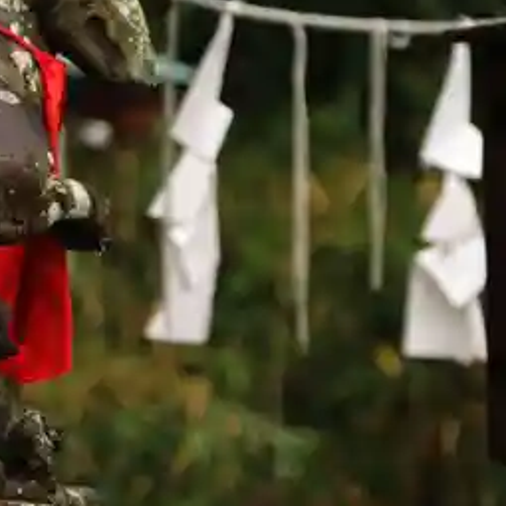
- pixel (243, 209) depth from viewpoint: 423 cm.
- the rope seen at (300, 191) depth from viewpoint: 360 cm.
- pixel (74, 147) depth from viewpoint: 421 cm.
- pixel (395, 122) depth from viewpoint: 432 cm.
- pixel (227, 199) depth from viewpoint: 423 cm.
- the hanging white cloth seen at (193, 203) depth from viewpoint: 350 cm.
